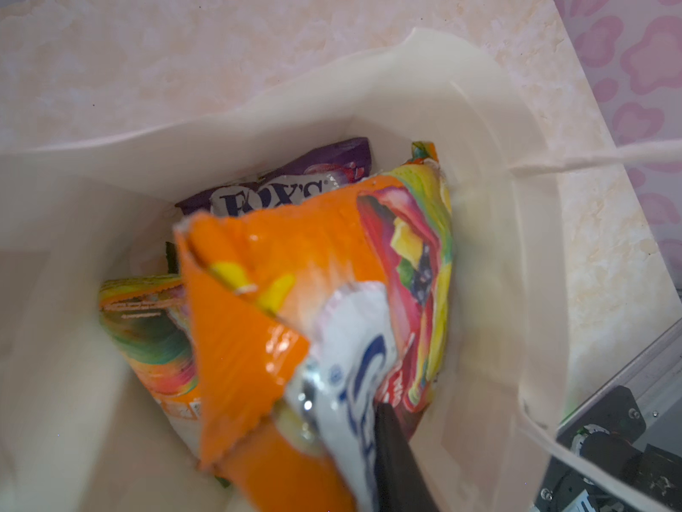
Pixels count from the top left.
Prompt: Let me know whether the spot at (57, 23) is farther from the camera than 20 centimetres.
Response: Yes

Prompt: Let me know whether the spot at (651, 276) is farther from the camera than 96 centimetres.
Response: No

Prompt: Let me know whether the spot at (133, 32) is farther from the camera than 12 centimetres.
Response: Yes

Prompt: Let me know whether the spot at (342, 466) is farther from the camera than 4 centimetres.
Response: Yes

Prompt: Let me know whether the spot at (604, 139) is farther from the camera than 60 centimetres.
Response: No

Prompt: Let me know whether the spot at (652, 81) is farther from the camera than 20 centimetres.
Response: Yes

